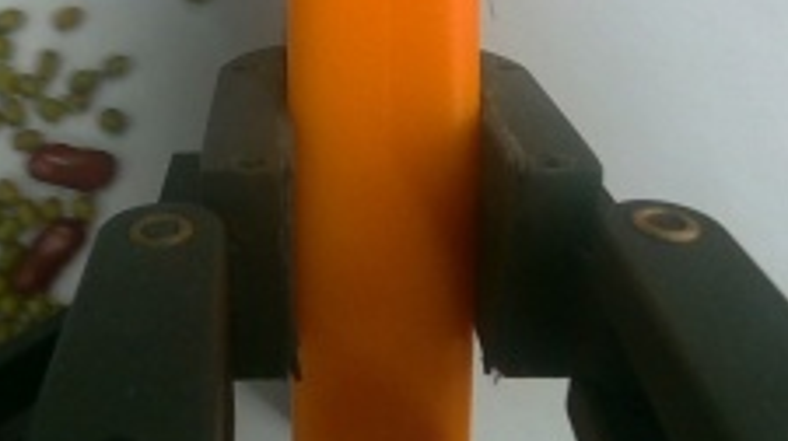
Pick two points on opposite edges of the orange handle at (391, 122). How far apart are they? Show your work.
Actual span ≈ 1.7 cm
Edges: (295, 122), (474, 122)
Span in the image = 474 − 295 = 179 px
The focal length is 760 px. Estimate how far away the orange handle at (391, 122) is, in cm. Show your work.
Distance = focal length × actual span ÷ span in the image = 760 × 1.7 ÷ 179 = 7.2 cm
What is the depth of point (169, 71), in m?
0.144
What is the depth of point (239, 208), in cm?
6.4
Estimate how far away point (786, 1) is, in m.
0.211
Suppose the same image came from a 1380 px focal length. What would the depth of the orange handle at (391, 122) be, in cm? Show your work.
Distance = focal length × actual span ÷ span in the image = 1380 × 1.7 ÷ 179 = 13.1 cm
